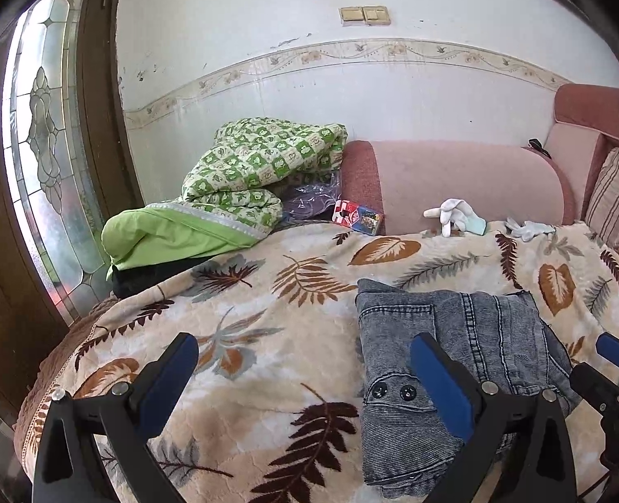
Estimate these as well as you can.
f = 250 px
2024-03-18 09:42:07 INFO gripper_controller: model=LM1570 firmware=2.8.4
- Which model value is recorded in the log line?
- LM1570
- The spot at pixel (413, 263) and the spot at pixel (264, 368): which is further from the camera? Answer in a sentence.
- Of the spot at pixel (413, 263) and the spot at pixel (264, 368), the more remote from the camera is the spot at pixel (413, 263).
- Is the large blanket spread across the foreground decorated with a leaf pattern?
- Yes, the blanket is decorated with a leaf pattern.
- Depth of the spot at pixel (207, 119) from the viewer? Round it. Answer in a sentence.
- The z-distance from the camera to the spot at pixel (207, 119) is 83 centimetres.
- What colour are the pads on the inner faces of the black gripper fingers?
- Dark blue
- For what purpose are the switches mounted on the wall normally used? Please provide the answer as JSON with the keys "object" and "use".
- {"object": "wall switches", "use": "turning lights on and off"}
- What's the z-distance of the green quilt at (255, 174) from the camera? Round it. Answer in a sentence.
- The distance from the camera to the green quilt at (255, 174) is 55 centimetres.
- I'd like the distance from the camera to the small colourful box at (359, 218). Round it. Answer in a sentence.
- The small colourful box at (359, 218) is at a depth of 59 centimetres.
